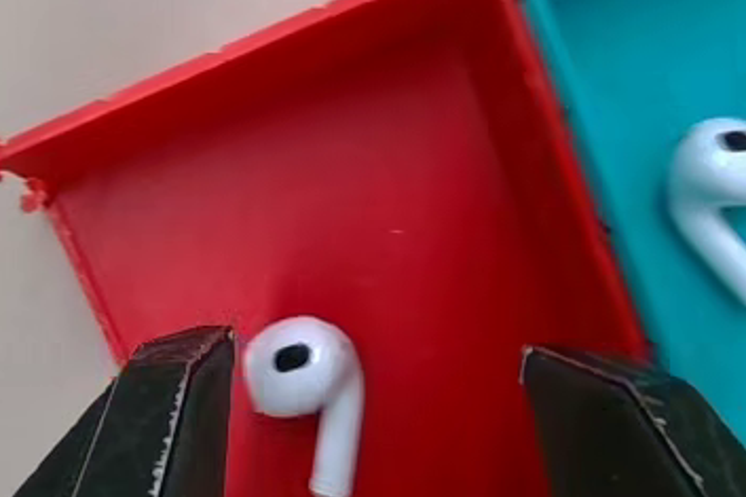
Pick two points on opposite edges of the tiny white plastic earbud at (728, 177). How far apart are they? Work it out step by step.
True span ≈ 2.3 cm
Endpoints: (721, 279), (733, 119)
Span in pixels = √((733 - 721)² + (279 - 119)²) = 160 px
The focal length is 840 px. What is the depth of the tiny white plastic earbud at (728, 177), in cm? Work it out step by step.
Distance = focal length · true span / span in pixels = 840 · 2.3 / 160 = 12.1 cm
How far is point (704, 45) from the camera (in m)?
0.121
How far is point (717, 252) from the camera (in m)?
0.121
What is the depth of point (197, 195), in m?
0.128
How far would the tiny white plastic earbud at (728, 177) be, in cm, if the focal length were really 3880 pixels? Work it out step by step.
Distance = focal length · true span / span in pixels = 3880 · 2.3 / 160 = 55.8 cm
